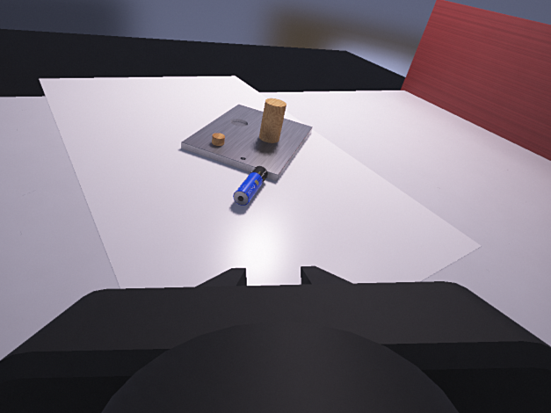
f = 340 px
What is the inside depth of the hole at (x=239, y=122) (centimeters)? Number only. 0.5
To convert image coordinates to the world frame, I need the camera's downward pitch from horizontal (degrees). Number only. 36
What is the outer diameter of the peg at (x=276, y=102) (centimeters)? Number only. 3.4
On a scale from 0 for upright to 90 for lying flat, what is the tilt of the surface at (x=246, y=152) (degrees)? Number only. 90
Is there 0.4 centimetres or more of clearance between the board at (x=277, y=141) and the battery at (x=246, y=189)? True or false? true
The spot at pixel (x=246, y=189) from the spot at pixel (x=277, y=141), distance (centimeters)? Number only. 16.8
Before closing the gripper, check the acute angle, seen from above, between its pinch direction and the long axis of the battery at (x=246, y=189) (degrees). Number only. 71
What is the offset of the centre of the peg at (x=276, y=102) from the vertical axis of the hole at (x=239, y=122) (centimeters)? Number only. 6.8
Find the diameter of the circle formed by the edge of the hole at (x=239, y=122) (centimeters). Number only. 3.0
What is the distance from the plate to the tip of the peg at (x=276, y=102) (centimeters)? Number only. 6.1
